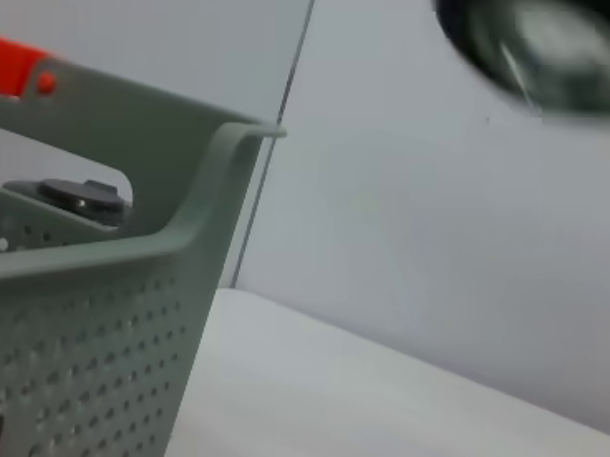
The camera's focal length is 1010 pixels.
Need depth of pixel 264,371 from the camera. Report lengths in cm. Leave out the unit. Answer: 70.6
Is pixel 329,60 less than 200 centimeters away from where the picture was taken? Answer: Yes.
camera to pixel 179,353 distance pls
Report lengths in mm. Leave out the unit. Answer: 349
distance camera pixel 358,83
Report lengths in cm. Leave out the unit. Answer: 87.8
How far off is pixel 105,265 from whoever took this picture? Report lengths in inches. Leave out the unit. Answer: 10.2
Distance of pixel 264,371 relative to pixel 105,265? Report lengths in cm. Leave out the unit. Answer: 45.6
